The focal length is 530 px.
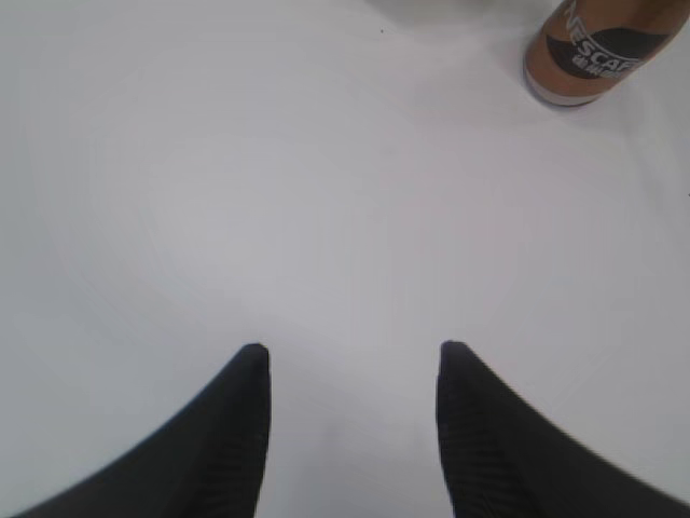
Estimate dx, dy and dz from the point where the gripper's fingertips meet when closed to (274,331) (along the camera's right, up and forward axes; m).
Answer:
(-0.042, -0.020, 0.181)

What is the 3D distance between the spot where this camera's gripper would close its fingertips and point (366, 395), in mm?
188

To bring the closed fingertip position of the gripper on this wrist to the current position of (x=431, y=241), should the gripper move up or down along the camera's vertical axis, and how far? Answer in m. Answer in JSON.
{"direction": "up", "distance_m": 0.032}

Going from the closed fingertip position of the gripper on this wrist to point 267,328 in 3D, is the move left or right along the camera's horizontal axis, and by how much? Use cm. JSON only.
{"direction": "left", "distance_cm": 4.6}

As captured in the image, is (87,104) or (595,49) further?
(87,104)

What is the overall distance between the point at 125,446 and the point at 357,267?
15.8 centimetres

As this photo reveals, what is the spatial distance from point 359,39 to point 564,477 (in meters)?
0.316

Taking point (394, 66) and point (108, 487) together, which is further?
point (394, 66)

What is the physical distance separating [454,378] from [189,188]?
9.64 inches

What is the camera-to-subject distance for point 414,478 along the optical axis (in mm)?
295

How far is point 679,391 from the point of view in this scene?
320 mm

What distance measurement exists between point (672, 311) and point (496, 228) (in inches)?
4.69

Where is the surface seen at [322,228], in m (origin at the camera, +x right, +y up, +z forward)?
(-0.013, 0.008, 0.316)

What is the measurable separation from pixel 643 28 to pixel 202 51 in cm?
24.4

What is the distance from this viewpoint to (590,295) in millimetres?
325

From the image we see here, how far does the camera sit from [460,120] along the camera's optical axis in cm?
33.8

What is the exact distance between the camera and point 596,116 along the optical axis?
0.348m

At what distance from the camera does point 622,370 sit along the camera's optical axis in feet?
1.045

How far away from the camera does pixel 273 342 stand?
0.301 metres

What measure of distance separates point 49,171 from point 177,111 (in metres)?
0.079

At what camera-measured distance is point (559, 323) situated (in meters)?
0.320

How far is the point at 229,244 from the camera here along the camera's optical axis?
1.011 ft

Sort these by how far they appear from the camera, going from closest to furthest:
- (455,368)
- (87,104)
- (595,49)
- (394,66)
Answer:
(455,368) < (595,49) < (87,104) < (394,66)

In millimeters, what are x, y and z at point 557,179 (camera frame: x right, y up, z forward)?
(135, 39, 337)

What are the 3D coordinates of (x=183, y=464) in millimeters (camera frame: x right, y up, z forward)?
(-22, -30, 73)

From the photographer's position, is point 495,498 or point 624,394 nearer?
point 495,498

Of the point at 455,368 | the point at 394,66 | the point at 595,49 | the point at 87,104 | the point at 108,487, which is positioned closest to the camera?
the point at 108,487
